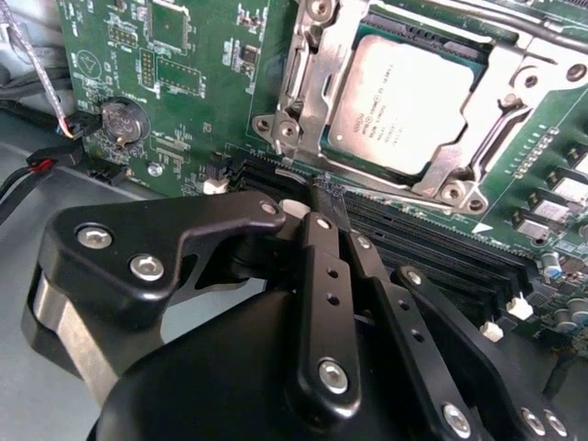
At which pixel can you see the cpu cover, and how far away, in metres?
(308,92), 0.133 metres

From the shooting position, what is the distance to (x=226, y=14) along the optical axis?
131 mm

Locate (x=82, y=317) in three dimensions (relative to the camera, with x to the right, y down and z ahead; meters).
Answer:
(-0.040, 0.019, 0.068)

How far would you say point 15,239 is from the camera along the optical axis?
0.164 meters

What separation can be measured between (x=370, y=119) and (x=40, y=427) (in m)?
0.152

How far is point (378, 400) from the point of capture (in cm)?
7.2

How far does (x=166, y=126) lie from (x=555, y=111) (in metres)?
0.156

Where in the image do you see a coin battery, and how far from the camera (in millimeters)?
(119, 119), 169 millimeters

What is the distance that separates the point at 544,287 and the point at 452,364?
0.264 feet

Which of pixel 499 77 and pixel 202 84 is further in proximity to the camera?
pixel 202 84

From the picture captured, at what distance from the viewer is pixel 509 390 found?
3.30 inches

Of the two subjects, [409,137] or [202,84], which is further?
[202,84]

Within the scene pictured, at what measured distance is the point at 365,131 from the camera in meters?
0.134

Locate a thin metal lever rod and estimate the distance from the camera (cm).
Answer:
(442,23), 11.1 cm

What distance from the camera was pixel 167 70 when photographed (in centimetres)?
15.2

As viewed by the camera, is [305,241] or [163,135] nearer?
[305,241]

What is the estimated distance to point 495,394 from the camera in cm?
8.5

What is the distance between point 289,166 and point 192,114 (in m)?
0.050

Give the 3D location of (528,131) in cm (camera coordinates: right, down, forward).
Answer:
(8.2, -3.0, 12.6)

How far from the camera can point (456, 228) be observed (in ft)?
0.523
